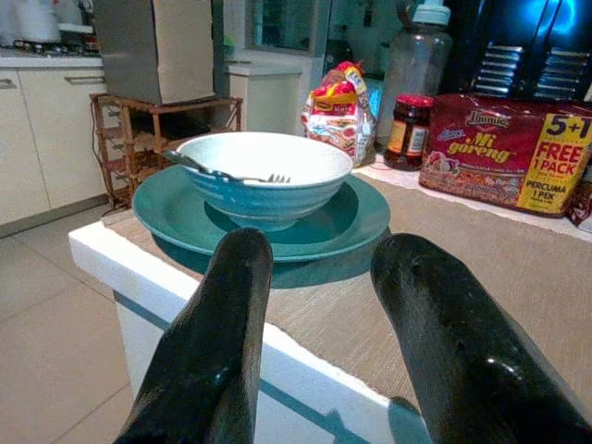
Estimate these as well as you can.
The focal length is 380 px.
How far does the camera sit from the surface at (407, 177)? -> 0.572 m
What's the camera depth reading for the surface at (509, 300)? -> 0.295 m
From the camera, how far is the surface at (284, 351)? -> 0.231 m
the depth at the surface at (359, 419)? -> 0.211 m
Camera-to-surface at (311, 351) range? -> 0.232 m
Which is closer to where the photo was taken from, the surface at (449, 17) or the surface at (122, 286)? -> The surface at (122, 286)
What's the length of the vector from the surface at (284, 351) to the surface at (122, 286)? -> 0.162 m
